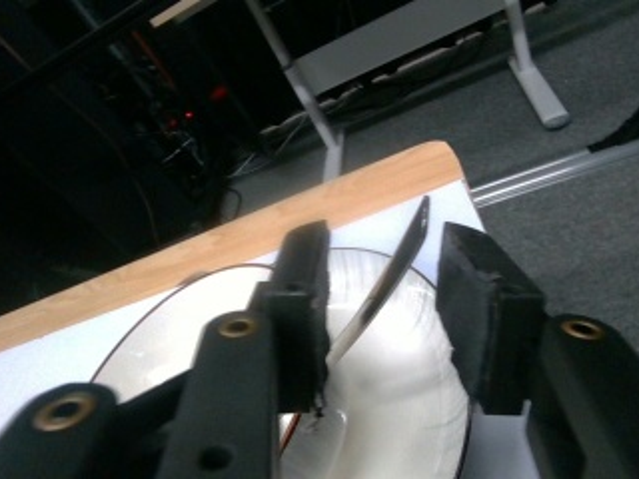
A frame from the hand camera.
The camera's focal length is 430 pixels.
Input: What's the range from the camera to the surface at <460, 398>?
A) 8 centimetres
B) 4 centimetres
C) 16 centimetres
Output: C) 16 centimetres
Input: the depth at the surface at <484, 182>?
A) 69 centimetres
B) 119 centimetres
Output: B) 119 centimetres
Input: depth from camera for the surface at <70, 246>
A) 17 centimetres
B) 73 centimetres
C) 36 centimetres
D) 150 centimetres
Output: D) 150 centimetres
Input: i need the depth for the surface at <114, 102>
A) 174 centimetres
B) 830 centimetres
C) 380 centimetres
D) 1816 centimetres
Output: A) 174 centimetres
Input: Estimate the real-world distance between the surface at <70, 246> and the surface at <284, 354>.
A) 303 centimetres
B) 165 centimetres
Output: B) 165 centimetres
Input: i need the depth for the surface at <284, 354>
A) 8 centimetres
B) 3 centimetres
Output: A) 8 centimetres
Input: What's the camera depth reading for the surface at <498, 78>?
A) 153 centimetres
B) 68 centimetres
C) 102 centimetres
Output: A) 153 centimetres
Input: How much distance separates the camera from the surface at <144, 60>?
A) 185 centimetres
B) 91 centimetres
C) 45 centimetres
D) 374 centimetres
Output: A) 185 centimetres
